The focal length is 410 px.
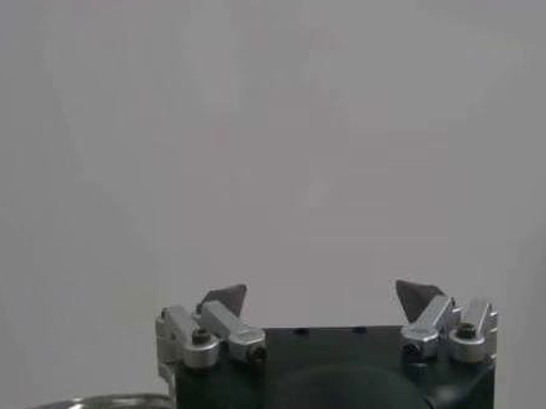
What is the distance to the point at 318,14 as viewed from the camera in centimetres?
68.3

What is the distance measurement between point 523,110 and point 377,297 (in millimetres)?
393

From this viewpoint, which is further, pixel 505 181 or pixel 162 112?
pixel 162 112

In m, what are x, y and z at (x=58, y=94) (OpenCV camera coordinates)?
(-0.376, -0.195, 0.751)

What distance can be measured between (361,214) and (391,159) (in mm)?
104

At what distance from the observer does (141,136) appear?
0.726 metres

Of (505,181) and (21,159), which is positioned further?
(21,159)

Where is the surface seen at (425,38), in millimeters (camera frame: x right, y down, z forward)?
(258, -280, 661)

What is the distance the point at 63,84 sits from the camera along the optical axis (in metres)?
0.750

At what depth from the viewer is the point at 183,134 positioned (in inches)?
28.14

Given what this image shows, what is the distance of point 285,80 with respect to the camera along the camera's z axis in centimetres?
68.6

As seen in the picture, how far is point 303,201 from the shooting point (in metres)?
0.668

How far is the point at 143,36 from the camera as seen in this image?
726 millimetres

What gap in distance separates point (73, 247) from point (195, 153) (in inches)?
10.39

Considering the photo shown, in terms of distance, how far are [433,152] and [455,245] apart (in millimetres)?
156

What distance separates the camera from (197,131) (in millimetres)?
711

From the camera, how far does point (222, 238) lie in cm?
68.4

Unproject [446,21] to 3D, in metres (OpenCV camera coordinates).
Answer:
(0.295, -0.310, 0.659)

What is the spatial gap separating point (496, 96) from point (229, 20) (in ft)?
1.530

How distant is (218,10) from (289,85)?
0.177m
